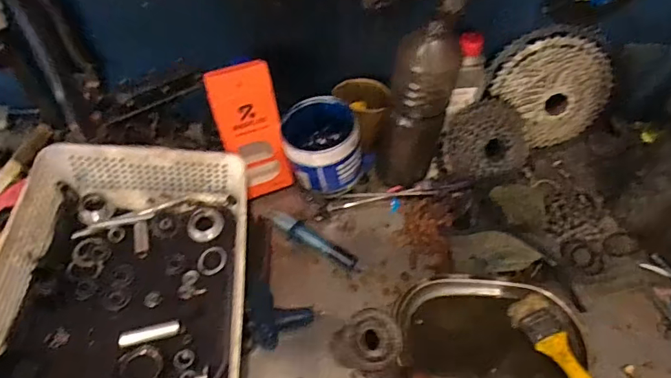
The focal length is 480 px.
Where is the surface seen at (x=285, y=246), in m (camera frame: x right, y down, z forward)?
(-0.067, 0.076, 0.645)

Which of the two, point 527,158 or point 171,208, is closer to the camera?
point 171,208

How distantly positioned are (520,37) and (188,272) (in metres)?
0.520

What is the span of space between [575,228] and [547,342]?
0.181 m

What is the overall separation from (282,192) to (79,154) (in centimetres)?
25.9

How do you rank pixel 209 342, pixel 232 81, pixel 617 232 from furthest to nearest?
pixel 617 232, pixel 232 81, pixel 209 342

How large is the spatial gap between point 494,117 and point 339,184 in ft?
0.753

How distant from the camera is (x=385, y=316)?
35.1cm

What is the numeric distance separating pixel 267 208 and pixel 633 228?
1.583ft

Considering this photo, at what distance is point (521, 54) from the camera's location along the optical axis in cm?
64.1

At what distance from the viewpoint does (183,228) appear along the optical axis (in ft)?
2.043

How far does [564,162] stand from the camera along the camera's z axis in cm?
72.0

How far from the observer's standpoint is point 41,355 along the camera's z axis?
0.494 meters

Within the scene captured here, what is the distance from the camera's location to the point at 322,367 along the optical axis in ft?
1.801

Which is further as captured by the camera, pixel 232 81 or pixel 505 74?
pixel 505 74

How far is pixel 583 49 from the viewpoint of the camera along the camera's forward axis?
0.630m

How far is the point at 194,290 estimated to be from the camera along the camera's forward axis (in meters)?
0.579

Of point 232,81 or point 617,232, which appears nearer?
point 232,81

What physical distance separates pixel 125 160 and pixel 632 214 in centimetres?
65.5

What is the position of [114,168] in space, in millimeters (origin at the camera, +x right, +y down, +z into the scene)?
(-285, -26, 621)

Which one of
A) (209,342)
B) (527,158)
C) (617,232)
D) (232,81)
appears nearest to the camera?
(209,342)

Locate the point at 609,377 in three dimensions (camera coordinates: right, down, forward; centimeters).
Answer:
(30.6, 21.0, 53.9)

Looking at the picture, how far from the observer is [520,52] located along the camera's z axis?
2.100 ft
